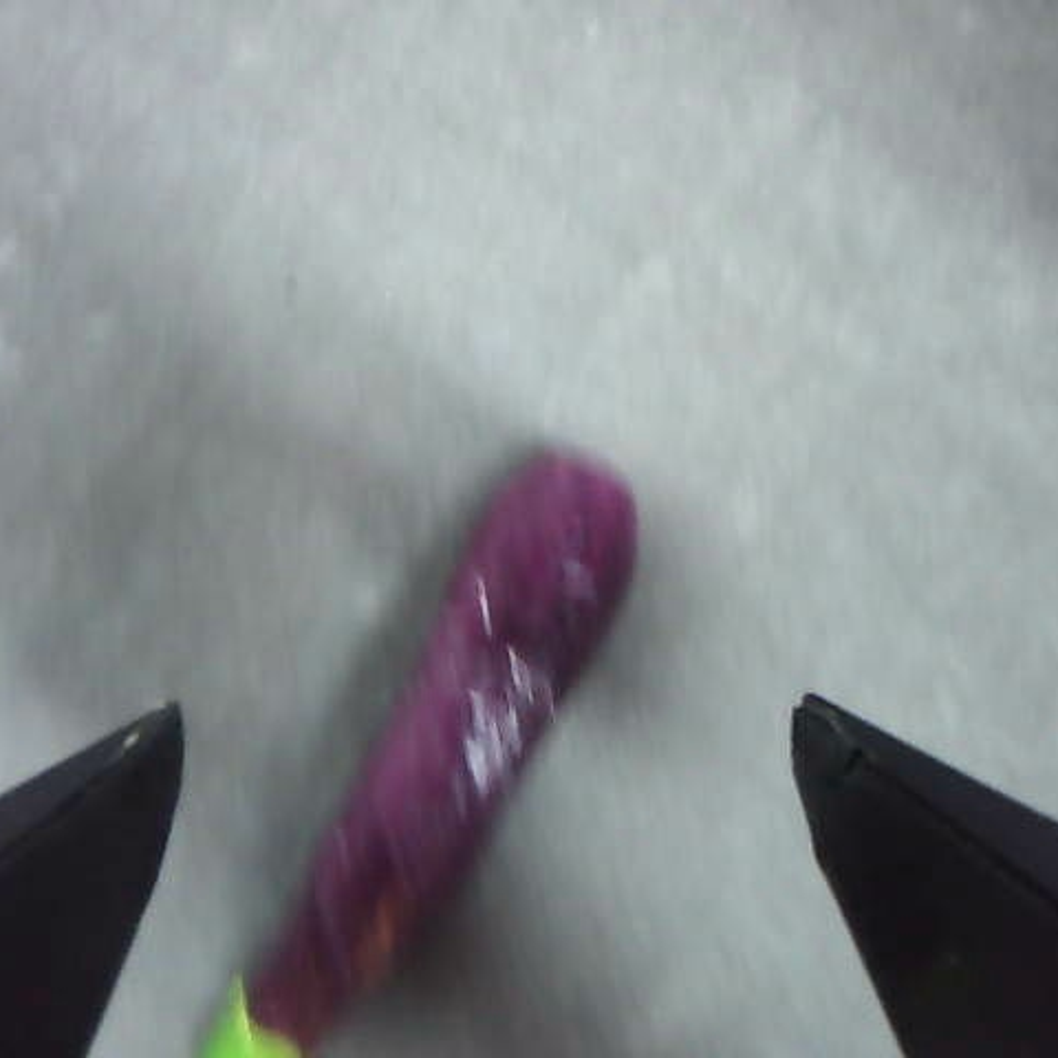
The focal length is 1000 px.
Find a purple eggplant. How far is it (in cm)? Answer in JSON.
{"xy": [541, 583], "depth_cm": 22.9}
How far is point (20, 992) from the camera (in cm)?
9.3
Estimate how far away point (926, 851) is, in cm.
10.0
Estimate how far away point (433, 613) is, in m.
0.27
